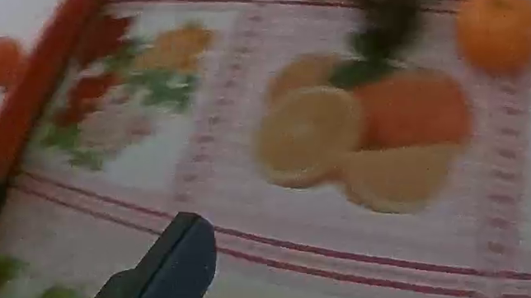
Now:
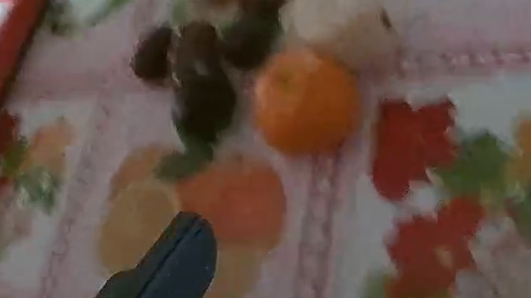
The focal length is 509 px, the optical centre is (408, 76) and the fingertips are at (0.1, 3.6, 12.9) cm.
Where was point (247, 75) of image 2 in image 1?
[424, 3]
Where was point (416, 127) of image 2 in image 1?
out of view
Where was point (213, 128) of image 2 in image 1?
[386, 44]
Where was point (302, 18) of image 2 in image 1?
out of view
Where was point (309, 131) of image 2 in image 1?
[503, 53]
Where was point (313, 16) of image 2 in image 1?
out of view
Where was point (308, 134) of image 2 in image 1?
[510, 53]
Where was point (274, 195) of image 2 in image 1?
[464, 104]
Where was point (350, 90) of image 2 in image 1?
out of view
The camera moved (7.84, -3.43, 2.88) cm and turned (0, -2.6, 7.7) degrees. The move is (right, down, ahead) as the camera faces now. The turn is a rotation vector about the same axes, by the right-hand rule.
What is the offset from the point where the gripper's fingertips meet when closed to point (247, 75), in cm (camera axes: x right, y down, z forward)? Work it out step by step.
Match in image 1: (424, 3)
Lens distortion: small
With the camera's turn undone = (424, 3) rotated by (0, 2.6, -7.7) degrees = (437, 0)
Shift in x = 437 - 247 = 190 px
Pixels from centre = 437 - 408 = 29 px
Depth = (focal length * move right - pixels from centre * move ahead) / shift = (509 * 7.84 - 29 * 2.88) / 190 = (3990.56 - 83.52) / 190 = 3907.04 / 190 = 20.6 cm
Right of the camera: about -6.7 cm
Down from the camera: about 0.0 cm
Offset = (right, down, depth) - fingertips = (-6.7, 0.0, 20.6) - (0.1, 3.6, 12.9) = (-6.8, -3.6, 7.7) cm
Between the fingers? no
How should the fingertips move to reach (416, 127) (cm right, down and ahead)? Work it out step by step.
Match in image 1: out of view, so can't triangulate
Estimated depth: about 17.3 cm
Right of the camera = (x - centre x) * depth / focal length = (416 - 408) * 17.3 / 509 = 0.3 cm
Down from the camera = (y - centre y) * depth / focal length = (127 - 76) * 17.3 / 509 = 1.7 cm
Offset = (right, down, depth) - fingertips = (0.3, 1.7, 17.3) - (0.1, 3.6, 12.9) = (0.2, -1.9, 4.4) cm
Between the fingers? no
